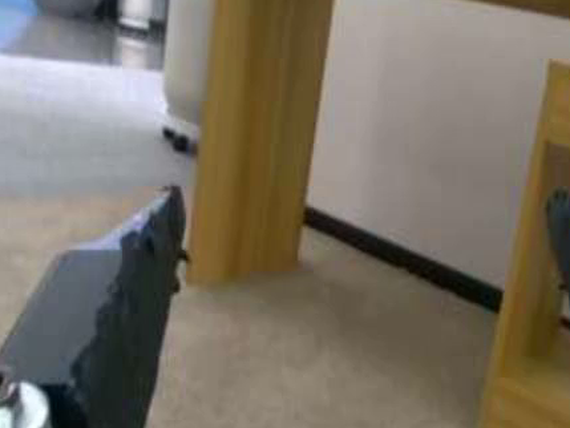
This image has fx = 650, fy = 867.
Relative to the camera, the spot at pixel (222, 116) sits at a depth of 4.5 feet.
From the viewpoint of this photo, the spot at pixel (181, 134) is 8.3 feet away.
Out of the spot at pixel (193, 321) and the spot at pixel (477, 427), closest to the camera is the spot at pixel (477, 427).
